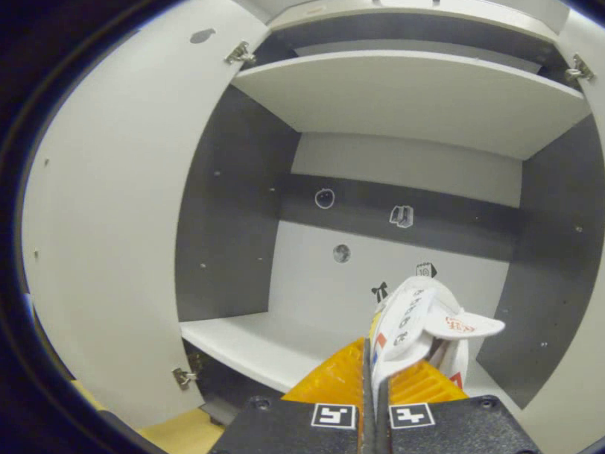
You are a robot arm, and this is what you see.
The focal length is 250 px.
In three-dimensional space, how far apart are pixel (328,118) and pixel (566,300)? Straight-line distance, pixel (328,118) to pixel (566,300): 19.6 inches.
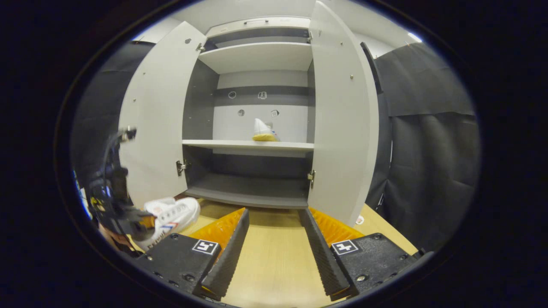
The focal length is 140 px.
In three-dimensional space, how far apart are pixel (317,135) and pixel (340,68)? Straight-line distance, pixel (317,135) to pixel (340,68): 8.6 inches.
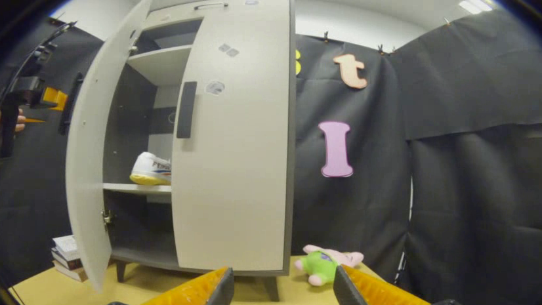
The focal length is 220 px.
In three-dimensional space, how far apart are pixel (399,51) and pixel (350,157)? Straight-line distance, pixel (399,51) to pixel (350,157): 36.1 inches.
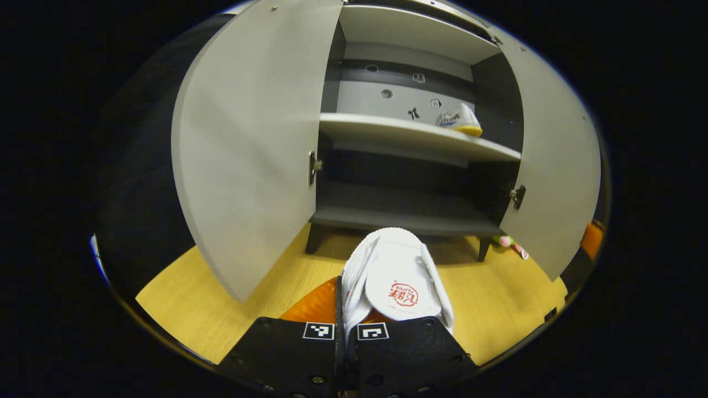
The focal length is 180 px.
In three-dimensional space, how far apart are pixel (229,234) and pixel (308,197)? Straight-line distance, pixel (229,234) to pixel (308,197): 7.7 inches.
